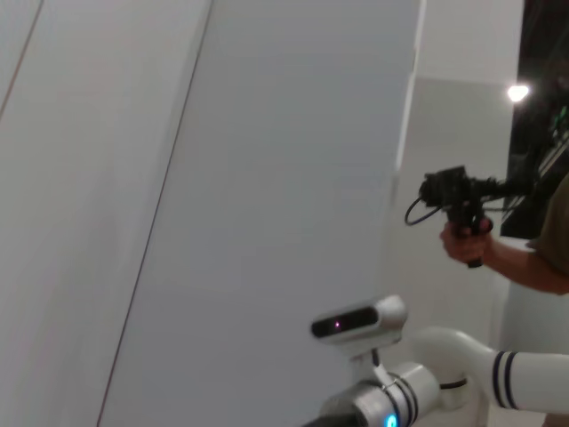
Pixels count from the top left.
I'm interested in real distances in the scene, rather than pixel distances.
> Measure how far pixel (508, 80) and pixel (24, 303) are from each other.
approximately 190.4 cm
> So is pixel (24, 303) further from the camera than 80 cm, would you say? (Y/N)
N
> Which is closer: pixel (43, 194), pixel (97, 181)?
pixel (43, 194)
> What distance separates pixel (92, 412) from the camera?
approximately 78.2 cm
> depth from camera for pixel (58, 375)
approximately 68.7 cm
